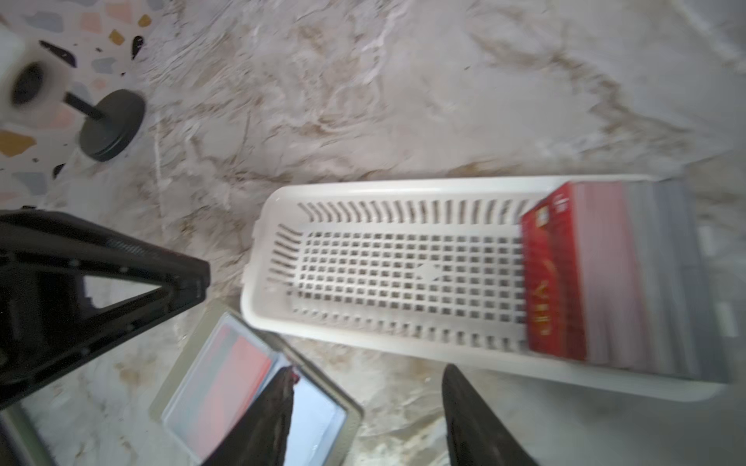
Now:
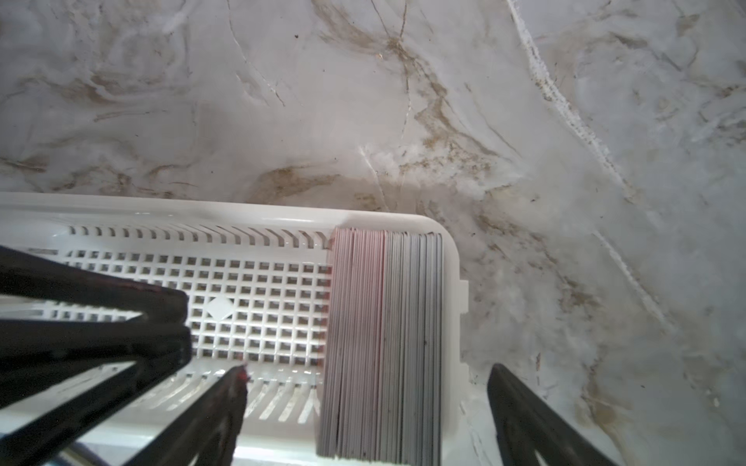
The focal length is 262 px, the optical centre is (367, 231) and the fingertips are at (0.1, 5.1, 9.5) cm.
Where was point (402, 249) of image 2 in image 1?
[642, 193]
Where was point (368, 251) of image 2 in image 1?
[606, 196]
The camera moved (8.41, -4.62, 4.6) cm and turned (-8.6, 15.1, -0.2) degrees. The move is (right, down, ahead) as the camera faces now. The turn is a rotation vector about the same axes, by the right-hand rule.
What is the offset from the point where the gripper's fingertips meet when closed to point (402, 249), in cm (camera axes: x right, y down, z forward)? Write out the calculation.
Match in image 1: (642, 193)
Lens distortion: small
Corrected for the turn = (642, 193) rotated by (8.6, -15.1, 0.2) degrees = (532, 164)
Shift in x = 532 - 402 = 130 px
Pixels from centre = 532 - 367 = 165 px
Depth = (focal length × move right - pixels from centre × move ahead) / shift = (262 × 8.41 - 165 × 4.6) / 130 = (2203.42 - 759) / 130 = 1444.42 / 130 = 11.1 cm
Right of the camera = (x - centre x) × depth / focal length = (402 - 367) × 11.1 / 262 = 1.5 cm
Down from the camera = (y - centre y) × depth / focal length = (249 - 231) × 11.1 / 262 = 0.8 cm
Offset = (right, down, depth) - fingertips = (1.5, 0.8, 11.1) - (0.1, 5.1, 9.5) = (1.4, -4.3, 1.6) cm
Between the fingers? no
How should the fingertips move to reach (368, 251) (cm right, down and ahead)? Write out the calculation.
Match in image 1: (606, 196)
Lens distortion: small
Corrected for the turn = (606, 196) rotated by (8.6, -15.1, 0.2) degrees = (507, 165)
Shift in x = 507 - 368 = 139 px
Pixels from centre = 507 - 367 = 140 px
Depth = (focal length × move right - pixels from centre × move ahead) / shift = (262 × 8.41 - 140 × 4.6) / 139 = (2203.42 - 644) / 139 = 1559.42 / 139 = 11.2 cm
Right of the camera = (x - centre x) × depth / focal length = (368 - 367) × 11.2 / 262 = 0.0 cm
Down from the camera = (y - centre y) × depth / focal length = (251 - 231) × 11.2 / 262 = 0.9 cm
Offset = (right, down, depth) - fingertips = (0.0, 0.9, 11.2) - (0.1, 5.1, 9.5) = (-0.1, -4.2, 1.7) cm
Between the fingers? no
